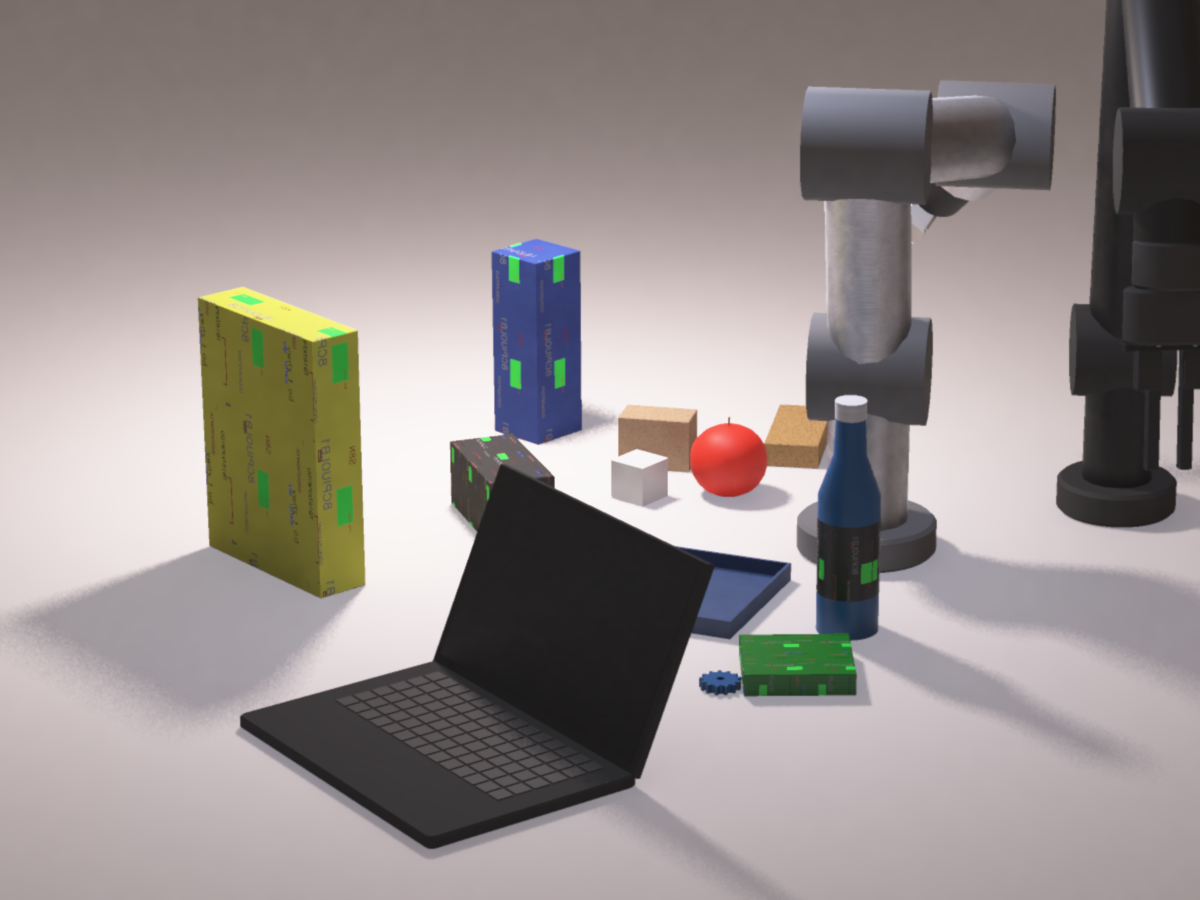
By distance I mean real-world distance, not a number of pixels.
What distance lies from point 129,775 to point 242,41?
285.2 centimetres

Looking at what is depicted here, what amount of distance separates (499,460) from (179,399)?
562 mm

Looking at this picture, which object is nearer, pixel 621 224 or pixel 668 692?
pixel 668 692

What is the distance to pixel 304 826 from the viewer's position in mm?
2999

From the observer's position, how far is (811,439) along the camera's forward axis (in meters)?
3.840

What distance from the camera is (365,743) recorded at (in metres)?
3.130

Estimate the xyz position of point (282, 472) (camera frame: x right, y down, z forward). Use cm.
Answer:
(-31.2, 2.2, 348.6)

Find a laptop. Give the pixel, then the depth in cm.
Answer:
[513,677], 321.3 cm

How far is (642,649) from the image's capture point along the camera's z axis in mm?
3088

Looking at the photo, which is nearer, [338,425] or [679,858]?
[679,858]

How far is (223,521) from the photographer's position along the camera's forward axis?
3.591 metres

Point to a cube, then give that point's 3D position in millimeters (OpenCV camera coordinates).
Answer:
(639, 478), at (41, 30, 3715)

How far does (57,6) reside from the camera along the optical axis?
6.041 m

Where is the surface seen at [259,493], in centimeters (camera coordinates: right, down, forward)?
(-33.8, 4.3, 352.7)

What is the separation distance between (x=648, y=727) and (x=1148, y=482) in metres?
0.839

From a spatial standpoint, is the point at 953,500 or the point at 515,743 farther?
the point at 953,500

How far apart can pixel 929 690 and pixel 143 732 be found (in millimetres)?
717

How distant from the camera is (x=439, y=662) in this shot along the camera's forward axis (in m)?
3.299

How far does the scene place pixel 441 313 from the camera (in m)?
4.371
